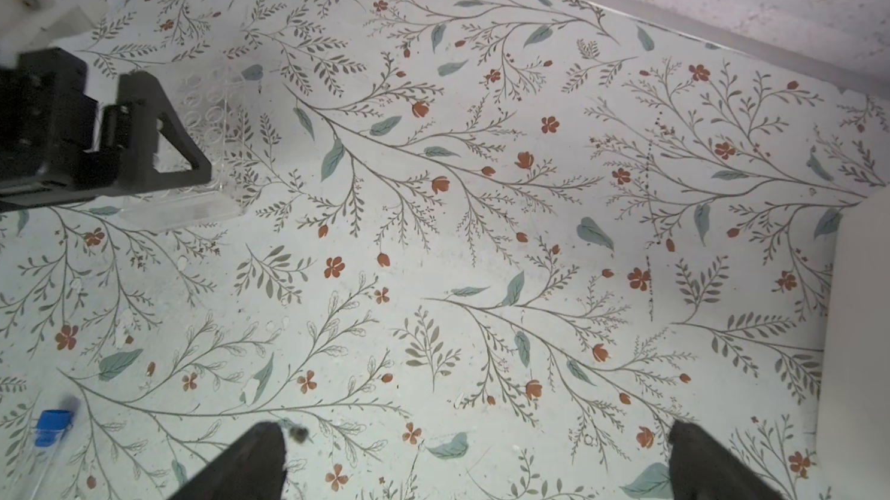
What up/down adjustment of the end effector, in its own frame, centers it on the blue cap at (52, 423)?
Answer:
0.156 m down
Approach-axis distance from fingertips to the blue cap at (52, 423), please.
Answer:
0.128 m
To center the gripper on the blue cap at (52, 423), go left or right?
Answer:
left
